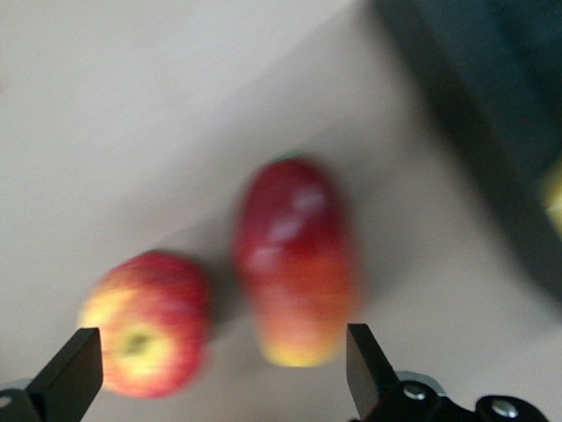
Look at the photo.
The true width of the apple at (x=148, y=306) is 7.0 cm.
